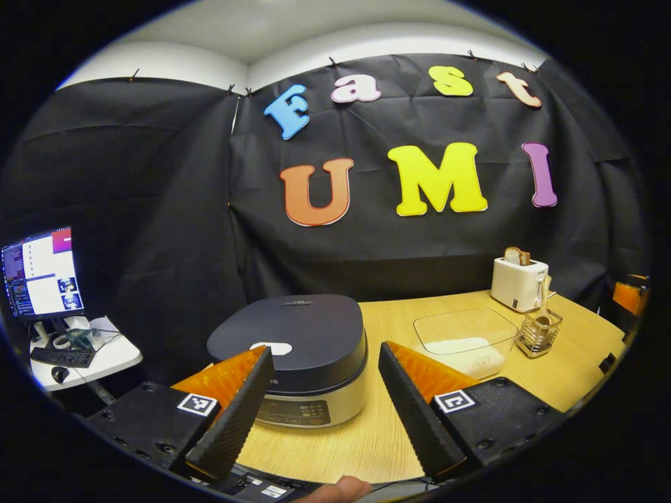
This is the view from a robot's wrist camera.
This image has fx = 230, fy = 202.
The range from the camera to the surface at column 147, row 298 is 63.9 cm.
The range from the camera to the dark-lidded rice cooker near column 296, row 349 is 21.3 cm.
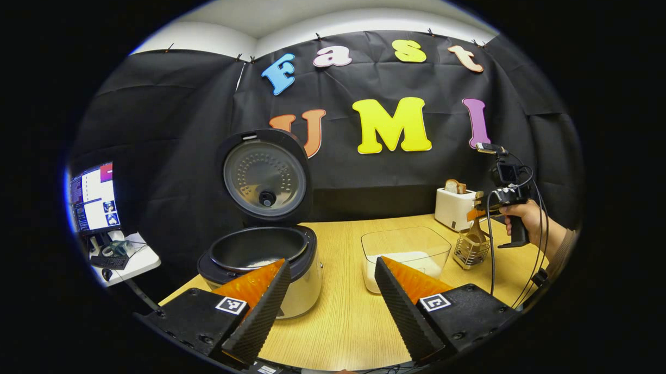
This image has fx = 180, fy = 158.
The range from the camera to the surface at column 299, row 176 is 34.8 cm.
The range from the camera to the surface at column 328, row 101 is 76.7 cm.
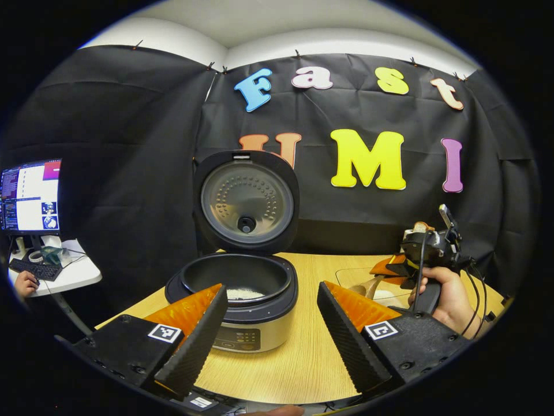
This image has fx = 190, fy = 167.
The range from the camera to the surface at column 416, row 196 is 63.4 cm.
The range from the camera to the surface at column 360, row 223 is 74.0 cm.
